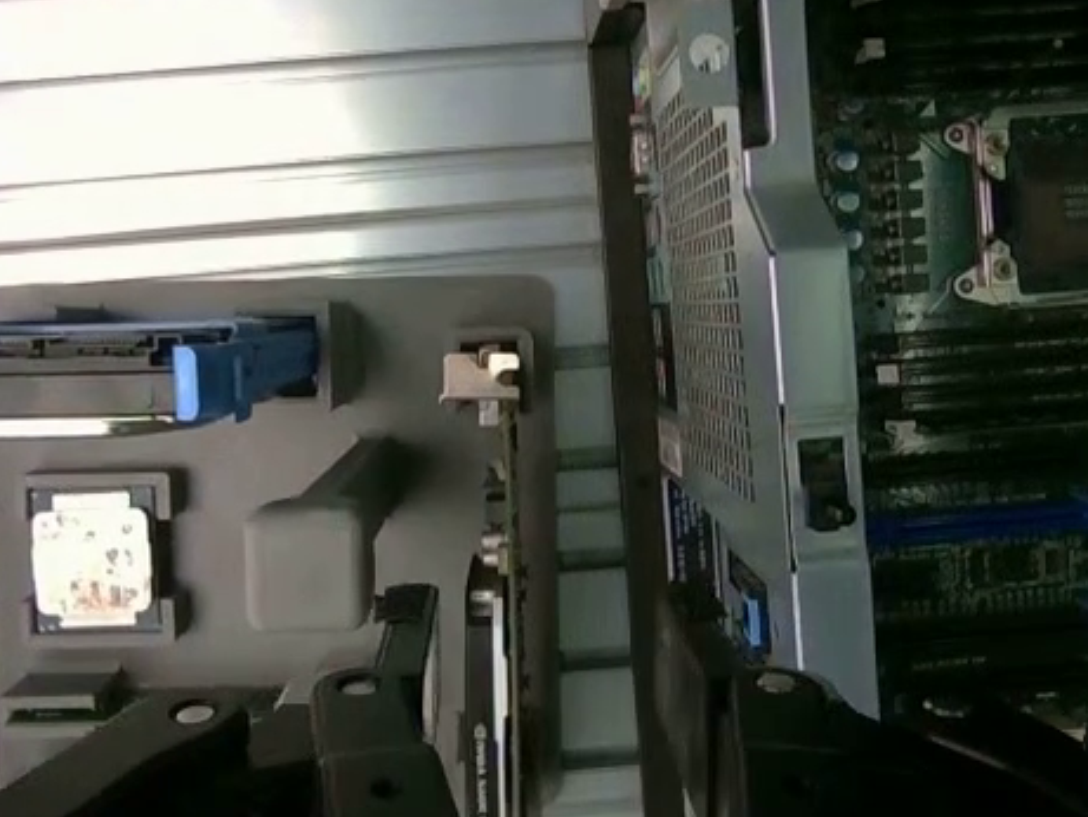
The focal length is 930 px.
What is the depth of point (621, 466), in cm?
34.7
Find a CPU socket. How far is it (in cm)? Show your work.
Pixel: (1079, 185)
Edges: (1071, 104), (1084, 297)
Size in pixels = √((1084 - 1071)² + (297 - 104)²) = 193 px
Real size ≈ 7.3 cm
Distance from the camera = focal length × real size / size in pixels = 930 × 7.3 / 193 = 35.2 cm
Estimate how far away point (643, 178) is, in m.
0.334
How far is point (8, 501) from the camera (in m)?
0.354
